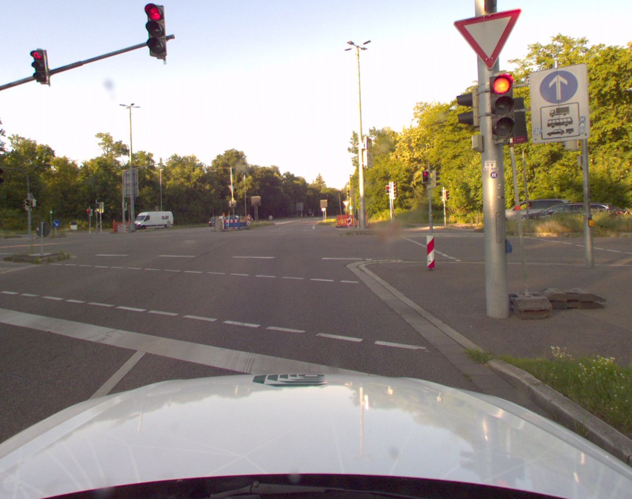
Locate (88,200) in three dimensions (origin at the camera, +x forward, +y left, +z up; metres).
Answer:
(62.29, 34.24, 7.23)

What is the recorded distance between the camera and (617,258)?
11564 millimetres

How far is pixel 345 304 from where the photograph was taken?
7053 millimetres

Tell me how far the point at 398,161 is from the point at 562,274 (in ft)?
192

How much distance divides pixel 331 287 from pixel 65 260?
10952 millimetres

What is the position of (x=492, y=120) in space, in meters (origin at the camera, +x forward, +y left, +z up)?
(5.75, -2.26, 1.67)

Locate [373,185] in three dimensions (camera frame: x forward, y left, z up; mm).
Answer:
(61093, -7622, 8990)

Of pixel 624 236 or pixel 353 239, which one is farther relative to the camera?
pixel 353 239

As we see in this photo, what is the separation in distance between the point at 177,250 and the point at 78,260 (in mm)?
3667

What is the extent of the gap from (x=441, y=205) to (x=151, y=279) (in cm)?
4392

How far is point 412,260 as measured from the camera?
12.5 meters

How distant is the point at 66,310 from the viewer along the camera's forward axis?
6766mm

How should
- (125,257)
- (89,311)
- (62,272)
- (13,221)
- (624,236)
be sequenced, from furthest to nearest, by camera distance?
(13,221)
(624,236)
(125,257)
(62,272)
(89,311)

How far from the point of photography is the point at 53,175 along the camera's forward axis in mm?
63349

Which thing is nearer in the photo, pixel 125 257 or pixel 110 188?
pixel 125 257

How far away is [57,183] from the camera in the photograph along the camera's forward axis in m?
62.6

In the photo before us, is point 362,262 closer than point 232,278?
No

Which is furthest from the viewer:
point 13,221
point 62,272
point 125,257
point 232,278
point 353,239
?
point 13,221

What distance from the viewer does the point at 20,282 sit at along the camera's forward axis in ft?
31.7

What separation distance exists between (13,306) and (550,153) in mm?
42034

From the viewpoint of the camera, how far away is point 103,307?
19.8 ft

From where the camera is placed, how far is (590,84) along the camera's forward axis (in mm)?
5190

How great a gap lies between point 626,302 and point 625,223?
46.5 feet
